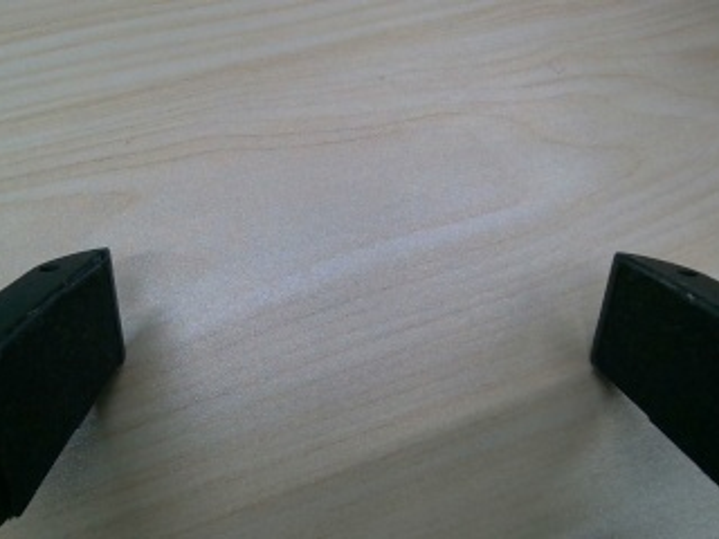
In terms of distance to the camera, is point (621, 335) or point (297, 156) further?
point (297, 156)

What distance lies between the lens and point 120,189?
13.7 centimetres

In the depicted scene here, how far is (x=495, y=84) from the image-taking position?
0.545 ft

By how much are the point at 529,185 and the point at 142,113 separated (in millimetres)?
122

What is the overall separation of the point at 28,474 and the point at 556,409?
117 millimetres

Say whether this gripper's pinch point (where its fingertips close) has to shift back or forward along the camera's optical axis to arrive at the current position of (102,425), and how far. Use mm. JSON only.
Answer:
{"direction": "back", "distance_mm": 20}

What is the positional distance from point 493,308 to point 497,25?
10.5 centimetres

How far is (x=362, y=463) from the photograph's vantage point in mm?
120

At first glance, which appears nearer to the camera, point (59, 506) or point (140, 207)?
point (59, 506)

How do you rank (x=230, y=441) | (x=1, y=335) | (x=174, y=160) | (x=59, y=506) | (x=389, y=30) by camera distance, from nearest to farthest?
(x=1, y=335) < (x=59, y=506) < (x=230, y=441) < (x=174, y=160) < (x=389, y=30)

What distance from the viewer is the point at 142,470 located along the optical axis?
0.114 metres

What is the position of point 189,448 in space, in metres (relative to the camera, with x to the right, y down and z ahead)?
(-0.042, 0.044, 0.116)

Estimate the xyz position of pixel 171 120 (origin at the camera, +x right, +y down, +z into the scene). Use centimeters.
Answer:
(-5.8, -4.6, 14.7)

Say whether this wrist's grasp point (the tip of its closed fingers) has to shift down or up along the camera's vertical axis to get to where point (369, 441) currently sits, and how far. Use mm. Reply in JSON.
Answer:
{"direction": "down", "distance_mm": 35}

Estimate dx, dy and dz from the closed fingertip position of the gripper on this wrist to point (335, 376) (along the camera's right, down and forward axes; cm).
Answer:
(-0.7, 2.0, 1.2)

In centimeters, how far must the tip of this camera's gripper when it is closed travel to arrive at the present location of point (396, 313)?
2.2

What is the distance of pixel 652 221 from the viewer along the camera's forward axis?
15.3cm

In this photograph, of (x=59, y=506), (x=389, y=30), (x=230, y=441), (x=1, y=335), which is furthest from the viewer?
(x=389, y=30)

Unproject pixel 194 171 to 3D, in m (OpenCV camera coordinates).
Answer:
(-0.049, -0.029, 0.142)

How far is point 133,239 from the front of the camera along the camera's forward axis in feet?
0.435

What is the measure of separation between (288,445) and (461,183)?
0.297 feet

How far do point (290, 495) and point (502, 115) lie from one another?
0.426 feet

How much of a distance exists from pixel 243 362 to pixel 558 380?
8.3 centimetres

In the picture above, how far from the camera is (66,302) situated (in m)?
0.075

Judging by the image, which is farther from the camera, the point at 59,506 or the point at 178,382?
the point at 178,382

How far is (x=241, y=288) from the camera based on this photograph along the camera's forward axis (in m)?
0.131

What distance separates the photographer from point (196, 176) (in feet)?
0.464
